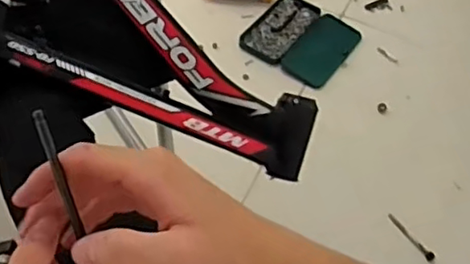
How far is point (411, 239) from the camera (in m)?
1.240
